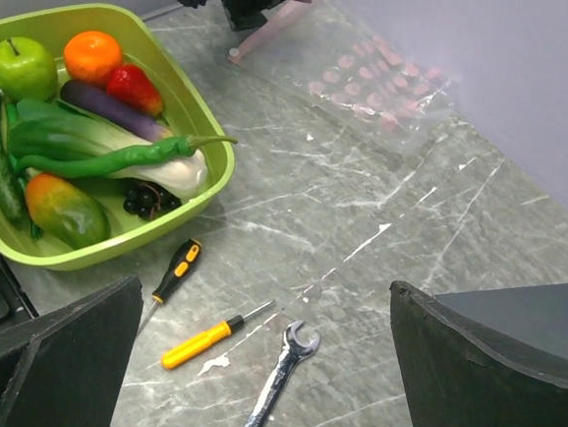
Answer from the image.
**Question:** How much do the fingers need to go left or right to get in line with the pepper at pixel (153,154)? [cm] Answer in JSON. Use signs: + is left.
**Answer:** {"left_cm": 13.1}

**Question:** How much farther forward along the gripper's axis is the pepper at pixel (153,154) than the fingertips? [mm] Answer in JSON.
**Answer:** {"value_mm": 282}

